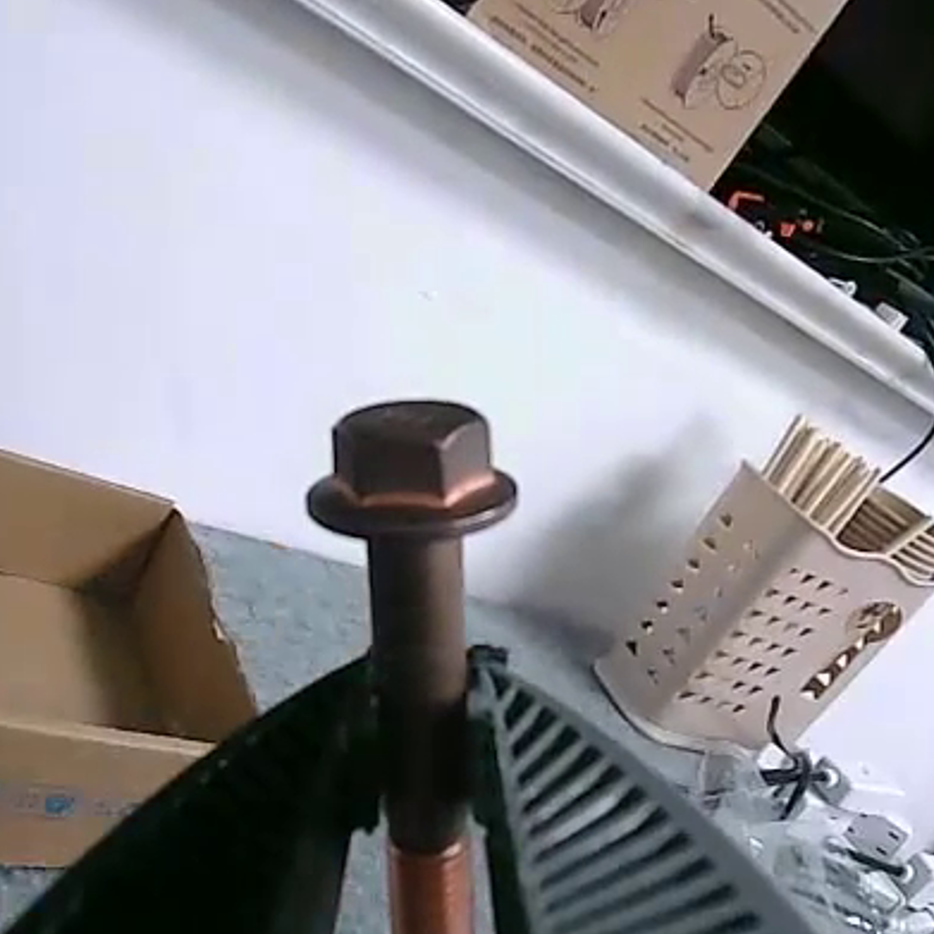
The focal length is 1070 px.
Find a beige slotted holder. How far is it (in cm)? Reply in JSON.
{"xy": [787, 603], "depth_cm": 66.2}
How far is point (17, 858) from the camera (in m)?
0.32
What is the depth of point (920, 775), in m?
0.98
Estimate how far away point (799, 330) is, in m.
0.68
